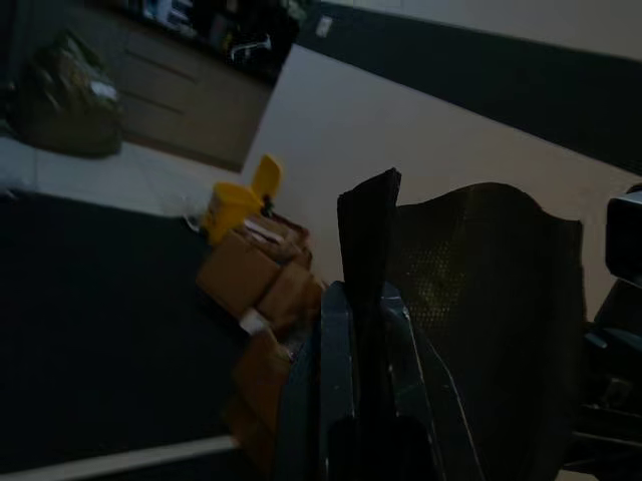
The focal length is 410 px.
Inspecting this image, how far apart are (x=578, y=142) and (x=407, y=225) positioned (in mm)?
876

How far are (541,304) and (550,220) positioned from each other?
29 mm

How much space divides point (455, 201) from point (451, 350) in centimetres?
4.8

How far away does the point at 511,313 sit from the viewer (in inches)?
4.65

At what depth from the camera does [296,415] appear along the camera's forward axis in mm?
68

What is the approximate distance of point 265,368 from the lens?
814 mm

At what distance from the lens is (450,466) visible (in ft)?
0.23

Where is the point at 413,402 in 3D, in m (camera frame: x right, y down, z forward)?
(0.014, 0.027, 0.066)

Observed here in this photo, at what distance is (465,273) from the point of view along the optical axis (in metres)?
0.12

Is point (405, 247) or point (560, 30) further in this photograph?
point (560, 30)

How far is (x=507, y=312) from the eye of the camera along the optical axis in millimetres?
118

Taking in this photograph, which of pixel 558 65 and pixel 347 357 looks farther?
pixel 558 65

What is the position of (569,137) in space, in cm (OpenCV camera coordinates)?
(51.0, -21.0, 84.2)

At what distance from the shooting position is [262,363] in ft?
2.69

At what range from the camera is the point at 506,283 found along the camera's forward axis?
4.81 inches

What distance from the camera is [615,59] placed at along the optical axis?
80.3 centimetres

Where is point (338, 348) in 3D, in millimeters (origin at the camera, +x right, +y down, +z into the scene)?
(3, 21, 77)

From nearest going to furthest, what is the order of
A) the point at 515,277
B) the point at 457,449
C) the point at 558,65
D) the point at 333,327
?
the point at 457,449
the point at 333,327
the point at 515,277
the point at 558,65

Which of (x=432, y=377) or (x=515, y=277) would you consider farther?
(x=515, y=277)

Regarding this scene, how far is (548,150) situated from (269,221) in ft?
2.61

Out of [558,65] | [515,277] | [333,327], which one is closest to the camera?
[333,327]

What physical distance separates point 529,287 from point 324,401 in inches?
3.22

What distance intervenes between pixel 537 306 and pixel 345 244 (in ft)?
0.20
